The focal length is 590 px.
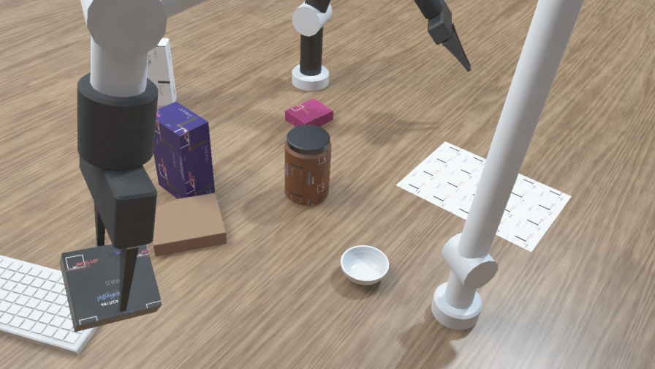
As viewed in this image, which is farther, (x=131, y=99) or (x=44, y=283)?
(x=44, y=283)

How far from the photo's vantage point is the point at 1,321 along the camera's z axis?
0.90 metres

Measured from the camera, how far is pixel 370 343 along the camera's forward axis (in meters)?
0.92

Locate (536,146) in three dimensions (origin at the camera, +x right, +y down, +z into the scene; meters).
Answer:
(0.480, -0.087, 1.362)

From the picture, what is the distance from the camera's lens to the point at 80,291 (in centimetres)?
61.3

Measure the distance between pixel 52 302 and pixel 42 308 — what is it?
0.057 ft

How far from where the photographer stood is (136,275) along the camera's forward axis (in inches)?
25.39

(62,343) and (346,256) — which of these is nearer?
(62,343)

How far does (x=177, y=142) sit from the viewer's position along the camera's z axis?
105.4 centimetres

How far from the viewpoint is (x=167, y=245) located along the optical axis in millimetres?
1032

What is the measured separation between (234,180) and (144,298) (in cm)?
59.2

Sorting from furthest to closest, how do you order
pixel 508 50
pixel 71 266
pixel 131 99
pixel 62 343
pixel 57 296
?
1. pixel 508 50
2. pixel 57 296
3. pixel 62 343
4. pixel 71 266
5. pixel 131 99

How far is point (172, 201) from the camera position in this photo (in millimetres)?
1112

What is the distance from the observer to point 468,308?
0.94 meters

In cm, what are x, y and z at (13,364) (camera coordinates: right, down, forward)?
(-45.7, 26.2, 86.1)

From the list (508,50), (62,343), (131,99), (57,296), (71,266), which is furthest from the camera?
(508,50)

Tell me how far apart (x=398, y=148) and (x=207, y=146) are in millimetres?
446

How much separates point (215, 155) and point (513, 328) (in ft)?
2.29

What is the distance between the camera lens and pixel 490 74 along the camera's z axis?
1626 mm

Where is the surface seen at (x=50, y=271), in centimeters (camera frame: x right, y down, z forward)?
(-46.0, 14.4, 98.5)

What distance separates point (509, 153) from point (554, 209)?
50.0 cm

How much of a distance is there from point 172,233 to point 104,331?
0.677 ft

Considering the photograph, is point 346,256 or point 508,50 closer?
point 346,256
